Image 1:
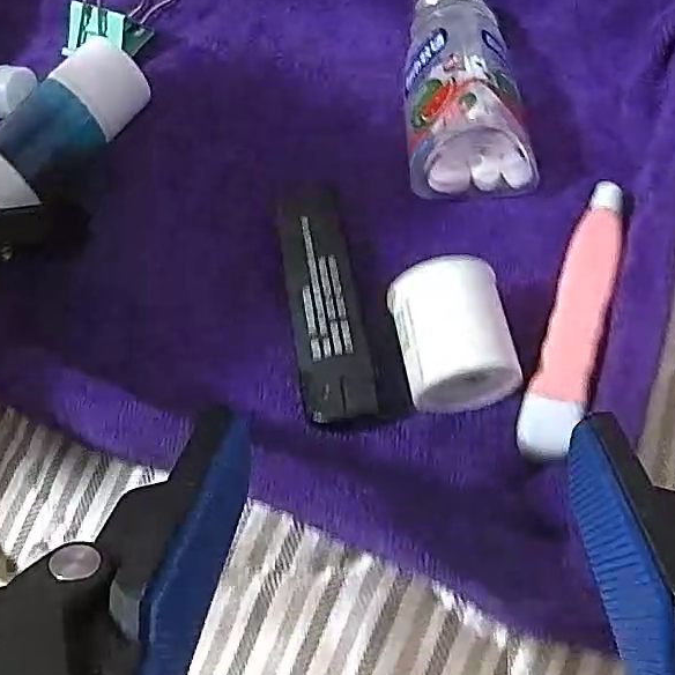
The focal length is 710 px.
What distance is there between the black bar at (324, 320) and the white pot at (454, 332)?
40 millimeters

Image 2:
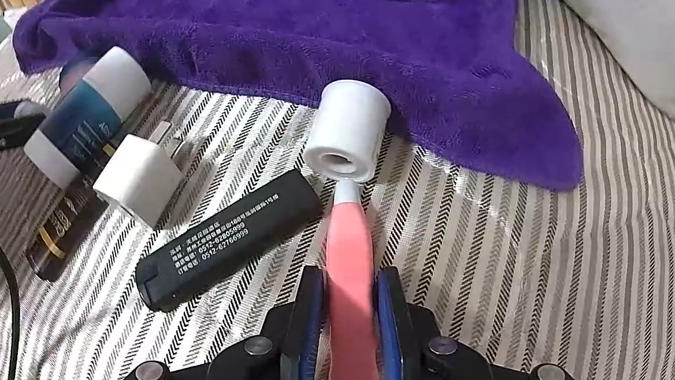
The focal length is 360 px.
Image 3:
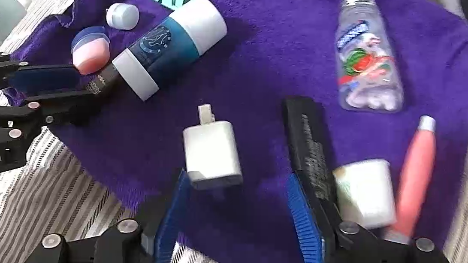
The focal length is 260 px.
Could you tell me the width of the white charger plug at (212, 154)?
25 millimeters

